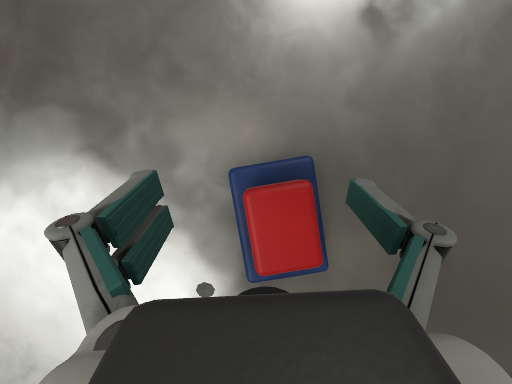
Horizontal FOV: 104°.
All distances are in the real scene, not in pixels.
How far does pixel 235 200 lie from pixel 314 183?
0.09 metres

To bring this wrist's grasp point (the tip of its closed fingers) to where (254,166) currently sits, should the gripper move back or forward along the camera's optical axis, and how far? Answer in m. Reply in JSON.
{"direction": "forward", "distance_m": 0.091}

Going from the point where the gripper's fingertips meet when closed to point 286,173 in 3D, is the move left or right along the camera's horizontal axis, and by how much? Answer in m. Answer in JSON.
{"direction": "right", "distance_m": 0.034}

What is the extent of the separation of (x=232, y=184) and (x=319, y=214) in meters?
0.10

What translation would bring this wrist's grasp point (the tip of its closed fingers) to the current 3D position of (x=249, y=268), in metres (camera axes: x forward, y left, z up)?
(0.099, 0.008, -0.087)

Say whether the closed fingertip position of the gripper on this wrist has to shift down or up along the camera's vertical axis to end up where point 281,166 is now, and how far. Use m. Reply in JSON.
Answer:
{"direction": "up", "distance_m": 0.031}

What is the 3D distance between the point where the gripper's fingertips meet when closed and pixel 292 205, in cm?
6.8

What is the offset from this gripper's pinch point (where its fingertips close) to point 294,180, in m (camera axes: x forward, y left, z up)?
(0.075, -0.040, 0.014)

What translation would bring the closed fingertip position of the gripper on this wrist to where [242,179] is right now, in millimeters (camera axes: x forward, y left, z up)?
(90, 16, 16)

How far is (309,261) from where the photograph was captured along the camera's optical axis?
0.639 feet

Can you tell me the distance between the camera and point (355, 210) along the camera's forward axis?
12.2 centimetres

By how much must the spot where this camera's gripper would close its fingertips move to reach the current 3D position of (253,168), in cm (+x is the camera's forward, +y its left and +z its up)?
(9.0, 0.3, 2.8)

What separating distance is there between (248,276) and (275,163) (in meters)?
0.14

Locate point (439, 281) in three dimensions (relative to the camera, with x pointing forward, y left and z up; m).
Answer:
(0.275, -0.254, -0.124)

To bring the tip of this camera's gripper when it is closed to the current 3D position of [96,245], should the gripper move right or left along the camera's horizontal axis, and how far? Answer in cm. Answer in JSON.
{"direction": "left", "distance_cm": 5.3}

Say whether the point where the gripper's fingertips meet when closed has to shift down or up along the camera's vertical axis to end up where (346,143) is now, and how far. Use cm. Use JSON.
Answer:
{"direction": "up", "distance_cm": 6.5}

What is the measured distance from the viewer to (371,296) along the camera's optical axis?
0.84 inches

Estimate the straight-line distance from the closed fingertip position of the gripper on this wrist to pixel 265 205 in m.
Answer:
0.06

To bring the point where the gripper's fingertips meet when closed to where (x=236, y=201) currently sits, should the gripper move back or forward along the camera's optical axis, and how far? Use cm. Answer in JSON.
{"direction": "forward", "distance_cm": 9.3}

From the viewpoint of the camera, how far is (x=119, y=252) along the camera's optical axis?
9.8 centimetres
